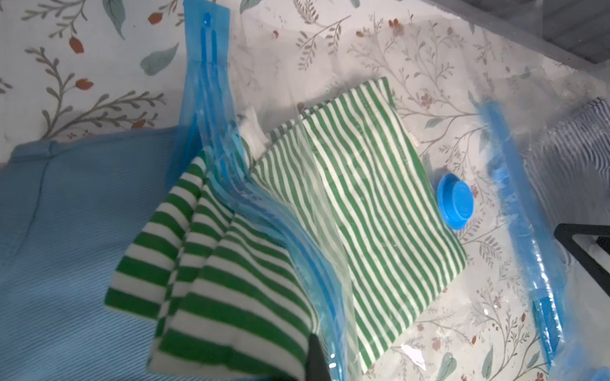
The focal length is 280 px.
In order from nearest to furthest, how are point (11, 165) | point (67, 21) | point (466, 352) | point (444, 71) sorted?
point (11, 165) < point (67, 21) < point (466, 352) < point (444, 71)

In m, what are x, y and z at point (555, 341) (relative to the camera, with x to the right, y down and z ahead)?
(0.286, 0.162, 0.330)

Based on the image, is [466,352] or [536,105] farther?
[536,105]

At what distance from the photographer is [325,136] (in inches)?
8.37

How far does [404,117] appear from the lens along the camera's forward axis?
0.278 metres

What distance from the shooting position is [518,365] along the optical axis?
31.1 cm

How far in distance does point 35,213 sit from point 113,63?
10.3cm

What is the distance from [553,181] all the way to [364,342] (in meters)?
0.342

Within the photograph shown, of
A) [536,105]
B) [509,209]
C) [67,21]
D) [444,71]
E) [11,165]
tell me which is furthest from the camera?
[536,105]

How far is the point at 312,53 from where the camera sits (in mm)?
242

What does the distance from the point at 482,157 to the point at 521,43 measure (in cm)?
18.2

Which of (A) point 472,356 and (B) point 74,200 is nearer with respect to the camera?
(B) point 74,200

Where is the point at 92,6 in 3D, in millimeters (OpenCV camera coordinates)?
(-136, -110, 175)

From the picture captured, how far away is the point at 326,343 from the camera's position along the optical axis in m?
0.112

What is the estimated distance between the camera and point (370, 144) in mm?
229

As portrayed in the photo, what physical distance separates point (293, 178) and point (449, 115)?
0.712ft

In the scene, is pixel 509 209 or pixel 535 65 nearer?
pixel 509 209

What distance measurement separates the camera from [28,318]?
4.56 inches

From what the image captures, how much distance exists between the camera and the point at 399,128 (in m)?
0.247

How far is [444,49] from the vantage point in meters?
0.314

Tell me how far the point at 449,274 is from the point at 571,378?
0.251m

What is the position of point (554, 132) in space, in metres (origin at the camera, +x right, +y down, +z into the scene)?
(0.335, -0.073, 0.388)

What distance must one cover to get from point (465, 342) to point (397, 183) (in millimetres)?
174
